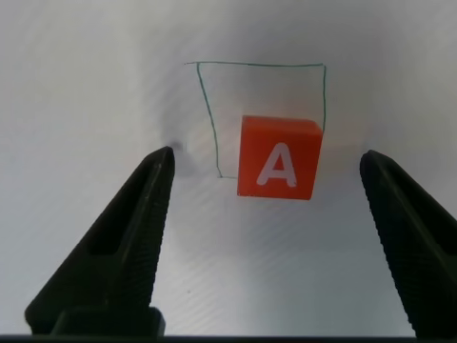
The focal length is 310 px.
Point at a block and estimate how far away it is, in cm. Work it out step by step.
Location: (281, 141)
Endpoints: (240, 155), (317, 160)
Span in the image = √((317 - 240)² + (160 - 155)²) = 77 px
Real span ≈ 2.9 cm
Depth = focal length · real span / span in the image = 310 · 2.9 / 77 = 11.7 cm
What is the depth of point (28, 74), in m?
0.119
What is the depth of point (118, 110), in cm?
12.4
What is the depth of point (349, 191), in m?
0.139
